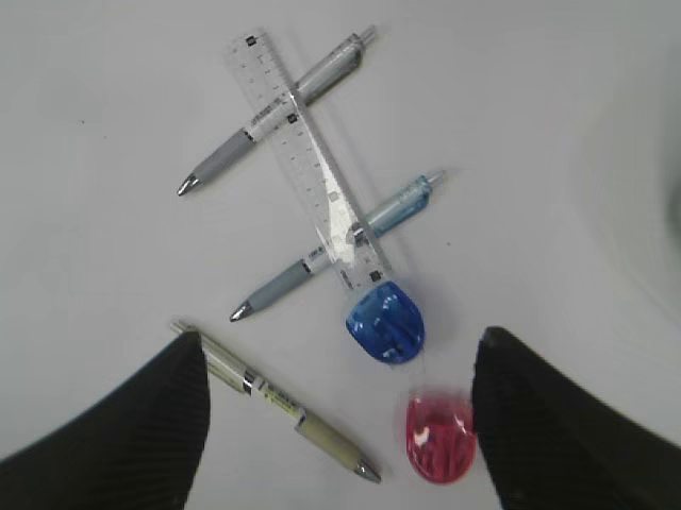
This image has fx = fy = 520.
(1) If a hook dragged the grey grip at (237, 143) horizontally until it reached the nearer side edge of the picture, would it move right or left?
Solution: left
(2) If the image centre were the origin and the x-axis pointed right, would the grey grip's x value be positive or negative?
Solution: negative
